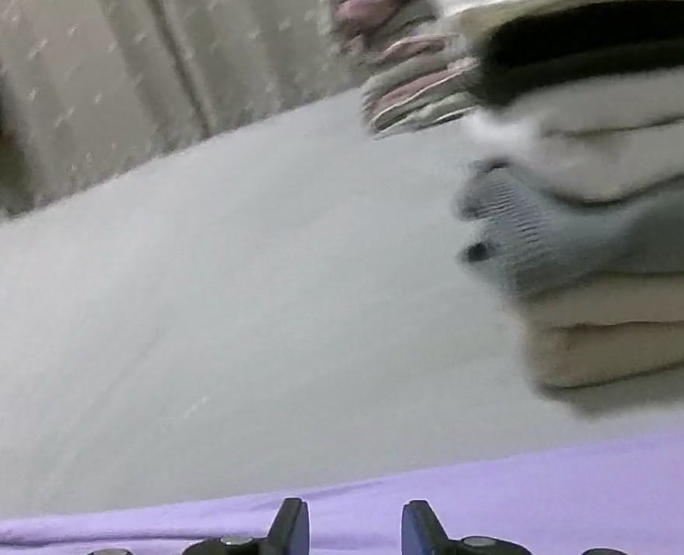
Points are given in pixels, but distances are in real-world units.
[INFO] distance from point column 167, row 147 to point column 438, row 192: 88.1 inches
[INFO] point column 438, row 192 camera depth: 21.4 inches
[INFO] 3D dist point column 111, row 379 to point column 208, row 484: 7.1 inches
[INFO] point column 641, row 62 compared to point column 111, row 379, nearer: point column 641, row 62
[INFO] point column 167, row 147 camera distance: 99.6 inches
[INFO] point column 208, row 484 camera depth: 10.6 inches
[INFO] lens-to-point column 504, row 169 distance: 10.1 inches
